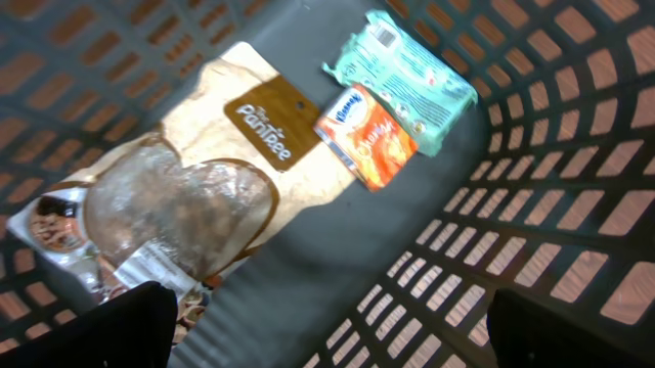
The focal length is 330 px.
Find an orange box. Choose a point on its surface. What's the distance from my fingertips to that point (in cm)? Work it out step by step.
Where the fingertips would meet: at (325, 302), depth ≈ 9.5 cm
Orange box: at (362, 133), depth ≈ 26.3 cm
Ahead = object depth - fingertip depth = 26.3 - 9.5 = 16.8 cm
Right of the fingertips ≈ 2.8 cm
Down from the fingertips ≈ -7.4 cm
Straight-line distance = sqrt(ahead^2 + right^2 + down^2) = sqrt(16.8^2 + 2.8^2 + (-7.4)^2) = 18.6 cm
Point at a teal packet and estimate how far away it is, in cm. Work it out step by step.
Position in the image: (385, 61)
Opposite edges: (351, 38), (453, 124)
Size in the image = sqrt((453 - 351)^2 + (124 - 38)^2) = 133 px
Physical size ≈ 11.4 cm
Distance = focal length * physical size / size in the image = 330 * 11.4 / 133 = 28.3 cm
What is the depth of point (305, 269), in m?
0.28
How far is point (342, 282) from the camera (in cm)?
28.5
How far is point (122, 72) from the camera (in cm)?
21.0
